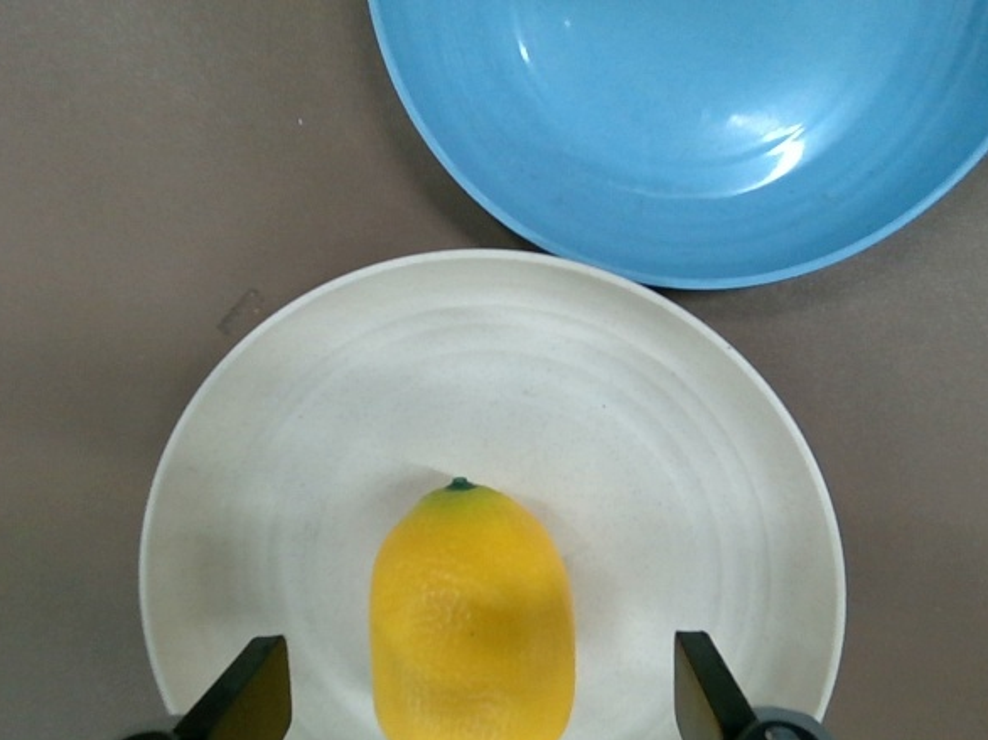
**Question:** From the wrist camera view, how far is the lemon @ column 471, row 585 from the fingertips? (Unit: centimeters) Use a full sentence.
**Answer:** Measured at the fingertips, my distance to the lemon @ column 471, row 585 is 1.6 centimeters.

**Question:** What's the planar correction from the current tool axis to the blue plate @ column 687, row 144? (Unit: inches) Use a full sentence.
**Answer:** Aligning the claw with the blue plate @ column 687, row 144 in the tool frame takes 2.5 inches right and 5.5 inches up.

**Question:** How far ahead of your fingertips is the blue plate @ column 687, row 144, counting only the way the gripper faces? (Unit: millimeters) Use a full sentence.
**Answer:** Projected onto the approach axis, the distance from the fingertips to the blue plate @ column 687, row 144 comes to 62 millimeters.

